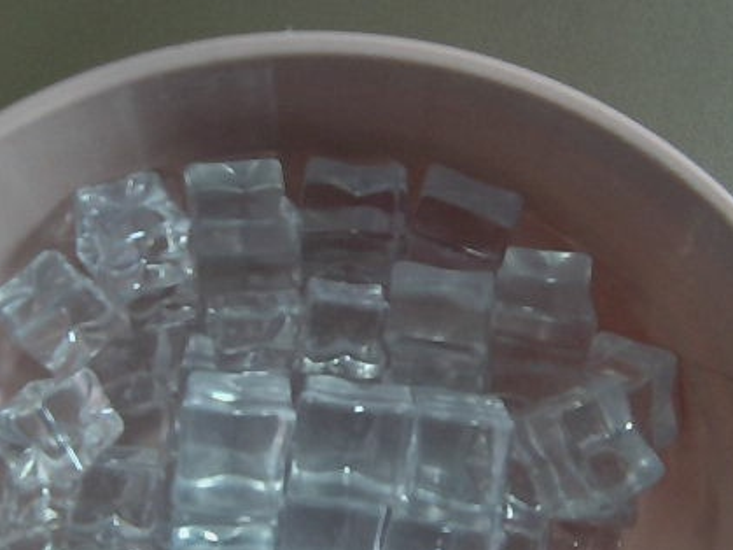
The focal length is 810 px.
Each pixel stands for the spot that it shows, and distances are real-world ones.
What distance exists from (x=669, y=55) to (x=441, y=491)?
136 mm

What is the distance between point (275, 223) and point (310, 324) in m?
0.023

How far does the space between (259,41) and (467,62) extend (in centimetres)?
3.2

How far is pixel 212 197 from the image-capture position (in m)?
0.174

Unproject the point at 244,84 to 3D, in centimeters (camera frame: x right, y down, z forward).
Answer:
(-2.1, -3.2, 13.9)

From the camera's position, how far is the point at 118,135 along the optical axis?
0.148 m

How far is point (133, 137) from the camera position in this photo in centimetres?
15.2

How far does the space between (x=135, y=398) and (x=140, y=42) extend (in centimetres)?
9.9

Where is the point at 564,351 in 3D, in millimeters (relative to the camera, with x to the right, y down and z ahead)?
(44, 17, 177)

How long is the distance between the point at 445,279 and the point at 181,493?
0.073 metres

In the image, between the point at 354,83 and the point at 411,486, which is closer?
the point at 354,83

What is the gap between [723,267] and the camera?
0.465ft

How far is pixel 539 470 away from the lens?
17.9 centimetres

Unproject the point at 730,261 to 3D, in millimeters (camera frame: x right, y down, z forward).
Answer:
(63, -2, 139)

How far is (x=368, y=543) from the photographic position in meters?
0.175

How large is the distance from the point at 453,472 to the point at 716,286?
2.65 inches

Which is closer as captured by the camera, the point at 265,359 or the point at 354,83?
the point at 354,83

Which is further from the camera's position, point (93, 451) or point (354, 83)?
point (93, 451)

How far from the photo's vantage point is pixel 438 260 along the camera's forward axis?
0.177 m

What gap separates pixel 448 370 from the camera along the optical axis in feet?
0.578

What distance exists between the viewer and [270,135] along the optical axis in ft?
0.555
